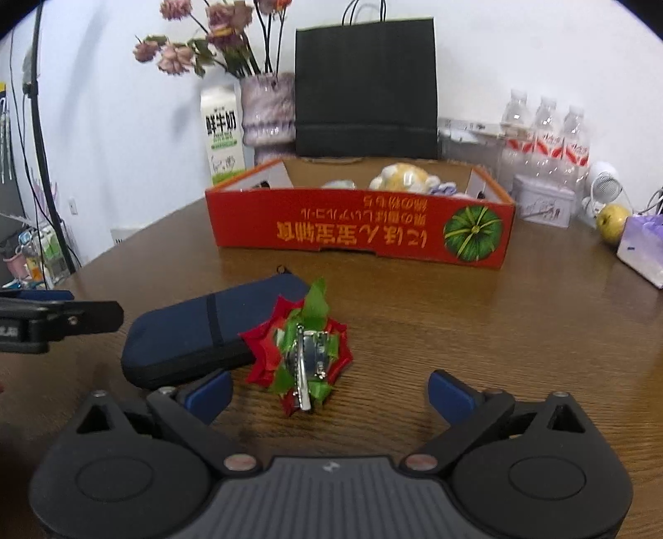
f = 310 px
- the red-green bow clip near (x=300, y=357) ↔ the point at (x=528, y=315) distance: 0.196 m
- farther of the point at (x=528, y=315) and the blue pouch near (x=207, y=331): the point at (x=528, y=315)
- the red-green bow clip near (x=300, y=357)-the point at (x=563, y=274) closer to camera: the red-green bow clip near (x=300, y=357)
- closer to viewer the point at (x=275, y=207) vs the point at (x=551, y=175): the point at (x=275, y=207)
